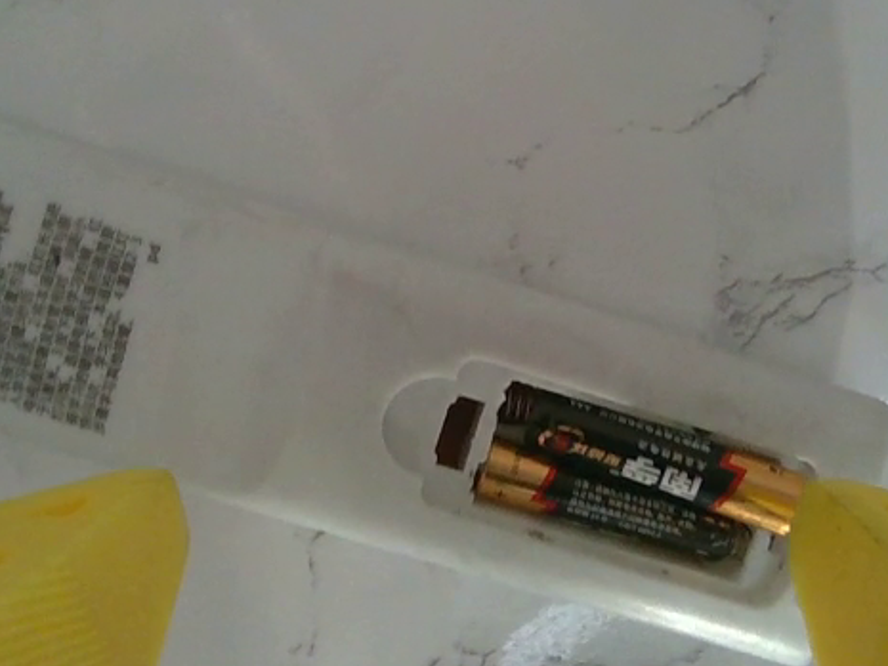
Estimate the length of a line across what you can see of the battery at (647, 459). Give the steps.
True span ≈ 1.0 cm
Edge pixels: (640, 484), (659, 422)
Apparent span = sqrt((659 - 640)^2 + (484 - 422)^2) = 65 px
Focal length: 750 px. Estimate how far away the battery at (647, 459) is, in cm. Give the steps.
Depth = focal length * true span / apparent span = 750 * 1.0 / 65 = 11.5 cm
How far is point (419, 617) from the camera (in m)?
0.141
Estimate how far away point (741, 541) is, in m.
0.120
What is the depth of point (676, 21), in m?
0.134
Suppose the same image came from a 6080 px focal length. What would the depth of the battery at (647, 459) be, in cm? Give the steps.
Depth = focal length * true span / apparent span = 6080 * 1.0 / 65 = 93.5 cm
